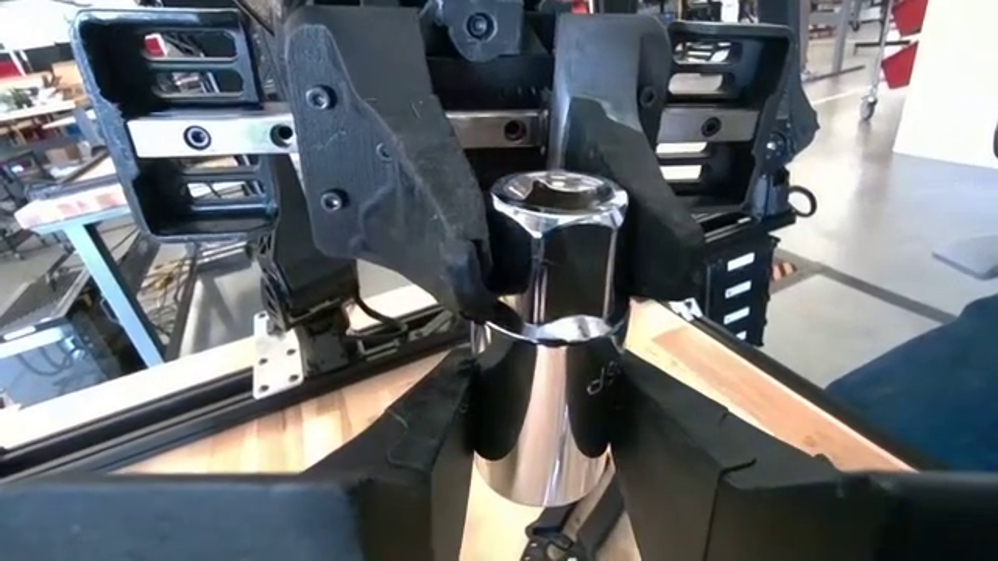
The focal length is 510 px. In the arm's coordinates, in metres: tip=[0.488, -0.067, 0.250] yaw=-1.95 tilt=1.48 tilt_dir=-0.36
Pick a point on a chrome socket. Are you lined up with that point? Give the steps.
Chrome socket: pixel (557, 337)
Where the gripper would land if lowered vertically: (549, 372)
Error right in the picture: about 0.002 m
Error up in the picture: about -0.020 m, ignoring height (the point only appears above the landing spot because of the viewpoint)
Picture right, in the arm's axes = (cos(yaw), sin(yaw)) = (cos(-1.95), sin(-1.95)) = (-0.370, -0.929)
Picture up, in the arm's axes = (-sin(yaw), cos(yaw)) = (0.929, -0.370)
Move = error right * picture right + error up * picture up = 0.002 * (-0.370, -0.929) + (-0.020) * (0.929, -0.370) = (-0.019, 0.006) m
Goal = tip + move = (0.488, -0.067) + (-0.019, 0.006) = (0.469, -0.061) m
Length of the move = sqrt((-0.019)^2 + 0.006^2) = 0.01992 m
Lined up (within 0.02 m)? 0.01992 < 0.02, so yes
